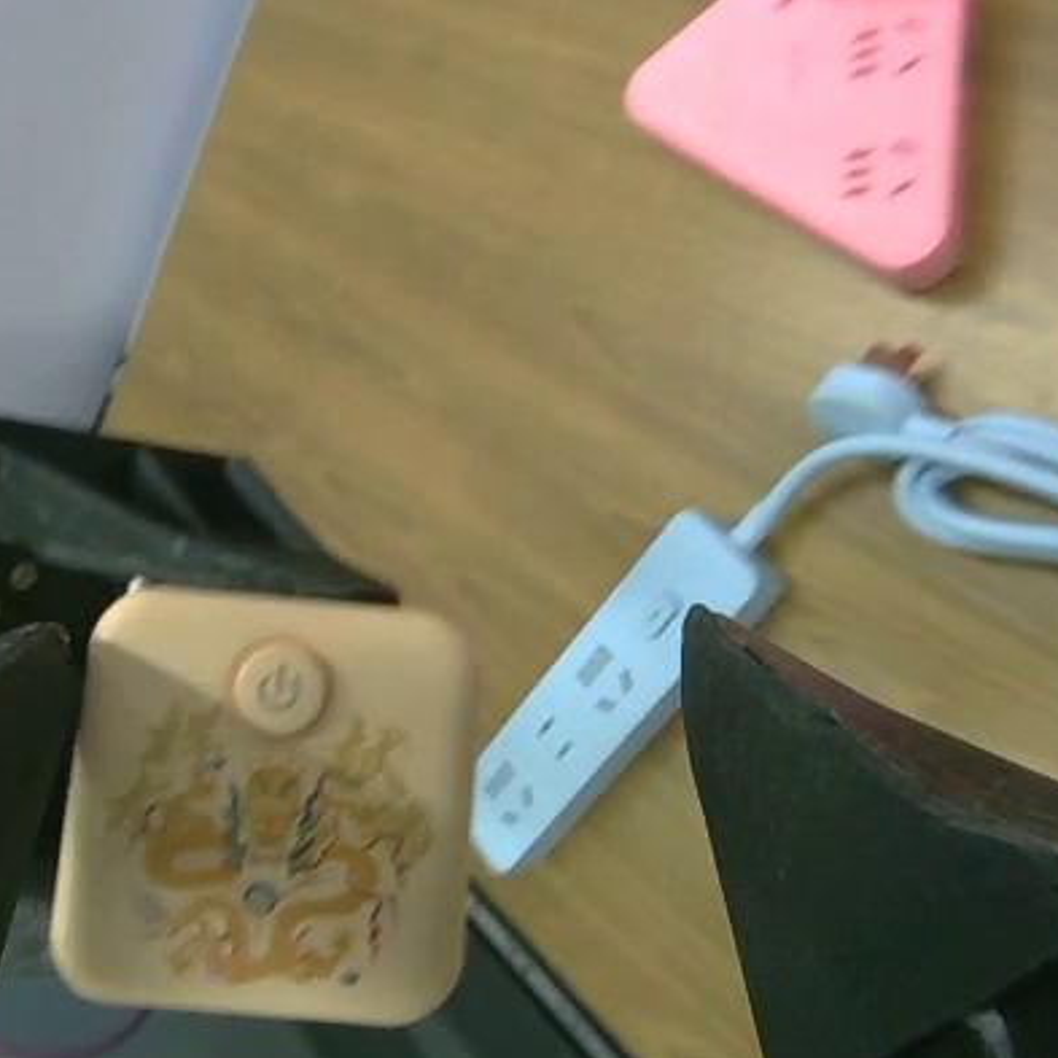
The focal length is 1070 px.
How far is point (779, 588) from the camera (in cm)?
38.8
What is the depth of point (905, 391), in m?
0.346
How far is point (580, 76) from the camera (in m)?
0.491
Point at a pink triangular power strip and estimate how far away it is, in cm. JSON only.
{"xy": [814, 95], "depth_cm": 36.6}
